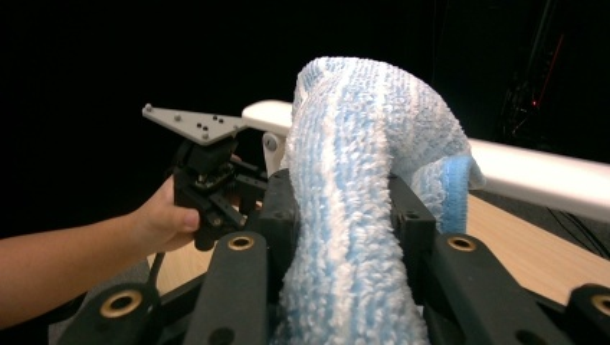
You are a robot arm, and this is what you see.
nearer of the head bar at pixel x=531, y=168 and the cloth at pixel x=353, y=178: cloth
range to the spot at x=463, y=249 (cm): 7
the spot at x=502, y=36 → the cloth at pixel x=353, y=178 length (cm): 181
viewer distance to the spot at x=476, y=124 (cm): 171
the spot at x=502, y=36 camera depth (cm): 148
